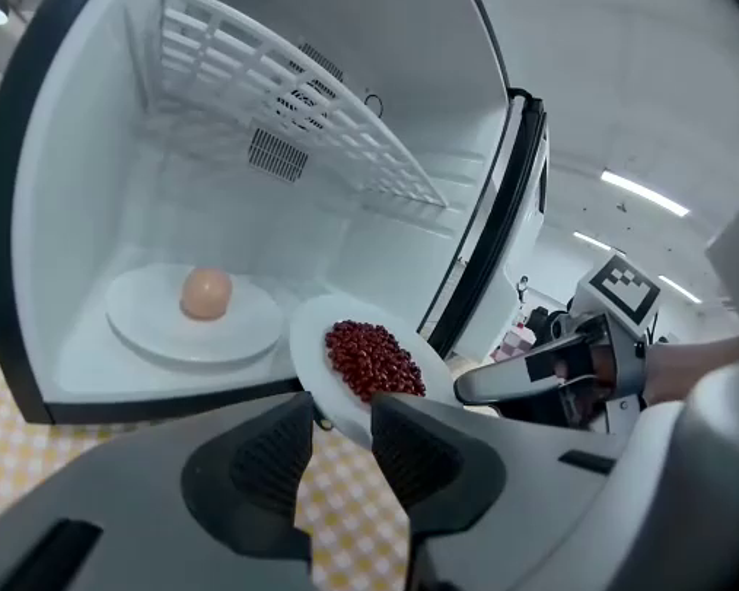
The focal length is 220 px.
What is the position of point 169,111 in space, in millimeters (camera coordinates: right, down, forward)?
(-214, -204, 135)

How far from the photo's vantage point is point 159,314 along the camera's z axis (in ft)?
0.389

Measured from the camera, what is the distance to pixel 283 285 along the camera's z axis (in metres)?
0.326

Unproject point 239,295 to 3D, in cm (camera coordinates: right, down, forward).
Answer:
(-13.3, 0.1, 20.3)

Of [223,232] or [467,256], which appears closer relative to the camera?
[223,232]

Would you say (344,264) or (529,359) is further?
(344,264)

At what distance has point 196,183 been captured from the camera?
0.199 meters

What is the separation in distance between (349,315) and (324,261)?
0.810ft

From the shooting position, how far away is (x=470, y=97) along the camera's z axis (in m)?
0.258

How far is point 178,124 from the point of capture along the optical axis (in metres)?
0.151

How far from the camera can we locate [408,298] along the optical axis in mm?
339

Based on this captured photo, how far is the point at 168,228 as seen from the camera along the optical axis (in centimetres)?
19.6

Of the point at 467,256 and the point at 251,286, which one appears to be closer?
the point at 251,286

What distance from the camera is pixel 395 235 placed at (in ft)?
1.156

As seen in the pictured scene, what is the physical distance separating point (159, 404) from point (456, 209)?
37.8cm

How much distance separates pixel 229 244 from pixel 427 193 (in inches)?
11.25

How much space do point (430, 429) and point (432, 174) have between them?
34.9cm
